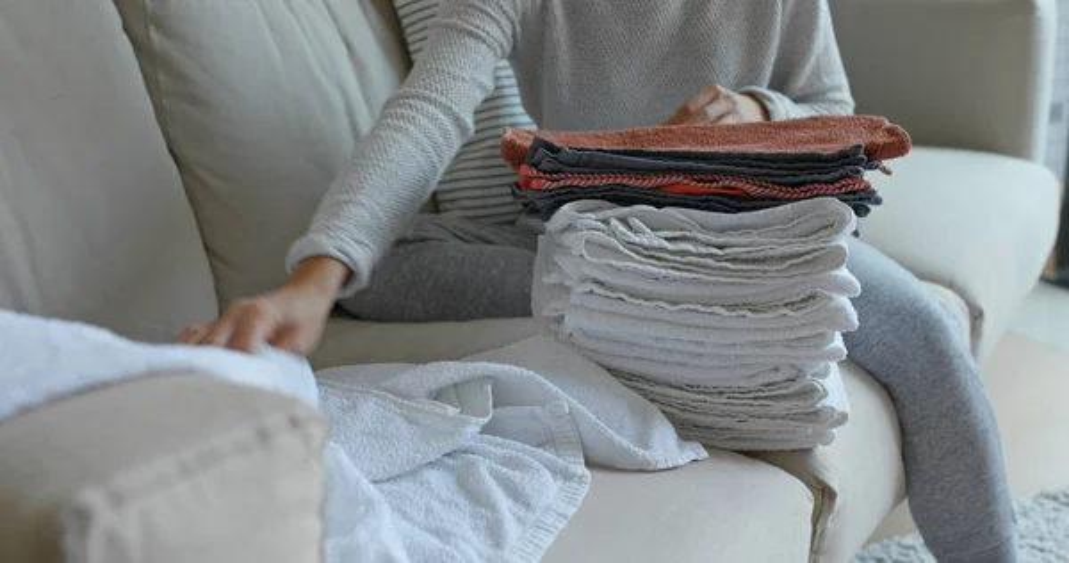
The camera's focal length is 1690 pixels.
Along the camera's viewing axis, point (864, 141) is 1.3 m out.
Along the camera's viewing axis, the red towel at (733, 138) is 1.4 m out.
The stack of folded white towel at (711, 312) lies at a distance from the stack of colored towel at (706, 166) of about 0.1 m.
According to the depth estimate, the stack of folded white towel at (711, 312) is 1.3 m from the camera.
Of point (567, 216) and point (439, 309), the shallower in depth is point (567, 216).
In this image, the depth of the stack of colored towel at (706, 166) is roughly 1.3 m.
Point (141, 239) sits 1.5 m from the camera.
